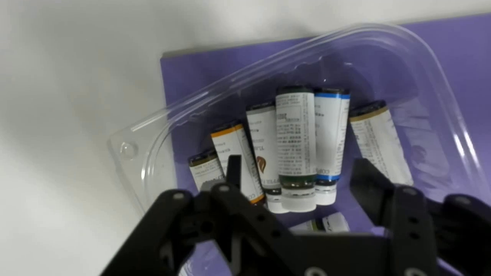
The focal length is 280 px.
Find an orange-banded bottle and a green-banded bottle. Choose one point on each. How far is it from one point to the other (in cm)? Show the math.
Orange-banded bottle: pixel (228, 143), depth ≈ 19.3 cm
Green-banded bottle: pixel (295, 134), depth ≈ 18.2 cm
Gap across the image ≈ 4.5 cm
Depth gap = 19.3 − 18.2 = 1.1 cm
Total distance = √(gap across the image² + depth gap²) = √(4.5² + 1.1²) = 4.6 cm
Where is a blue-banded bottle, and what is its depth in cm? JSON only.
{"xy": [331, 134], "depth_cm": 17.9}
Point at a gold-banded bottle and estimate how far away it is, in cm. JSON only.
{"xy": [381, 143], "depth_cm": 17.5}
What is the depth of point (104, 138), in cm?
24.6
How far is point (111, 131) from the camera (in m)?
0.24
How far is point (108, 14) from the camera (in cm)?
22.4
